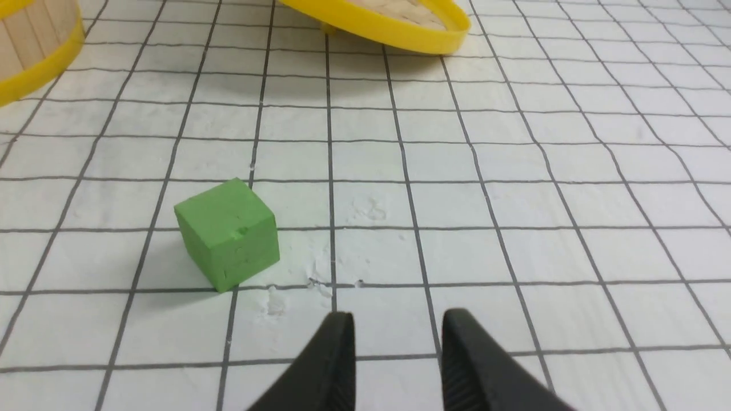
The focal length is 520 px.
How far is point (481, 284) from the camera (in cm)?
26.7
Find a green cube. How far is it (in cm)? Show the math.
Location: (228, 233)
Edges: (209, 189), (251, 276)
Size in pixels = sqrt((251 - 209)^2 + (276 - 189)^2) = 97 px
True size ≈ 4.7 cm
Depth = focal length * true size / size in pixels = 520 * 4.7 / 97 = 25.2 cm
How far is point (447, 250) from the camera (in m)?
0.28
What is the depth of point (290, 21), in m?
0.46
